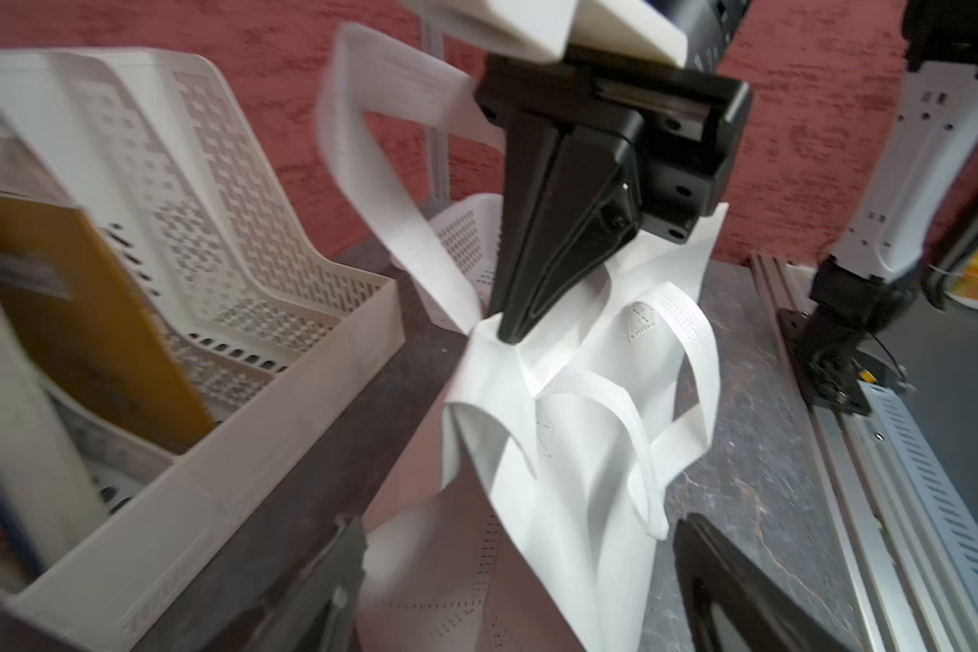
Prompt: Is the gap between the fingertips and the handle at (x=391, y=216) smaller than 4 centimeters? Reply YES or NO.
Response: NO

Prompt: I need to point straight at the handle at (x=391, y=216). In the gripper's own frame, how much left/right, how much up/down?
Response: 4.4 centimeters to the left, 6.2 centimeters up

